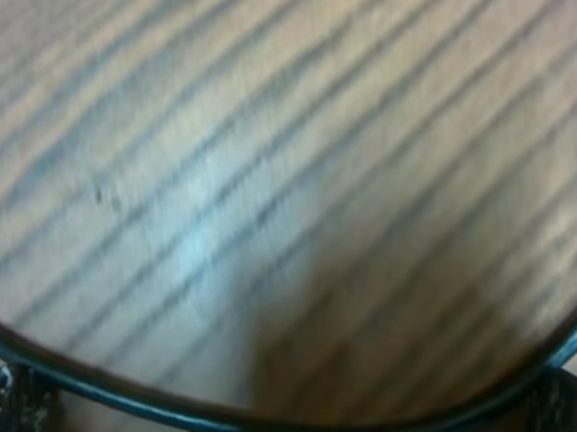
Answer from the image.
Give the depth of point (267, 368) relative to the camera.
About 10.1 cm
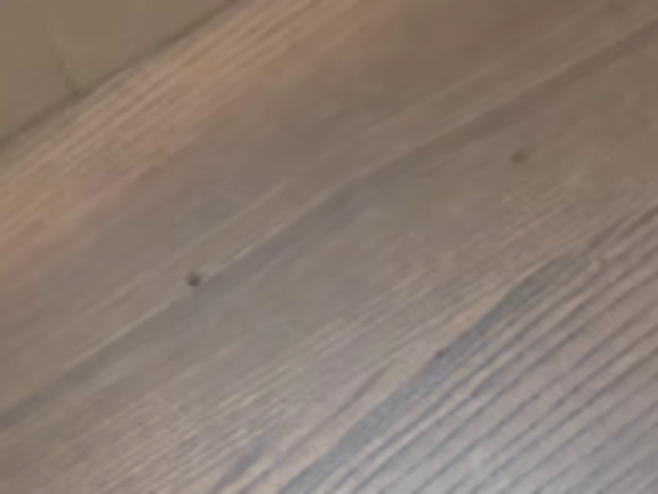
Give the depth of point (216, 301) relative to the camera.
About 57.8 cm
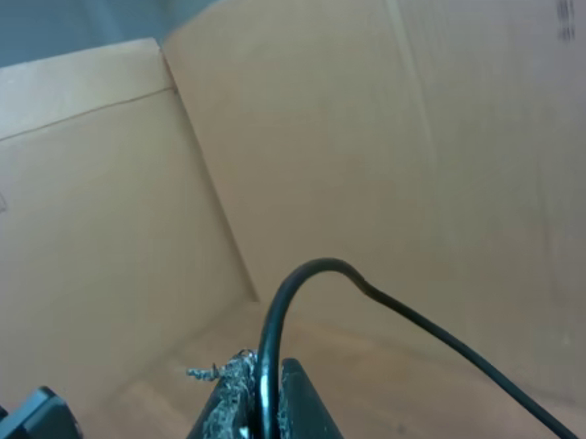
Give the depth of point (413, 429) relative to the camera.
About 70.0 cm
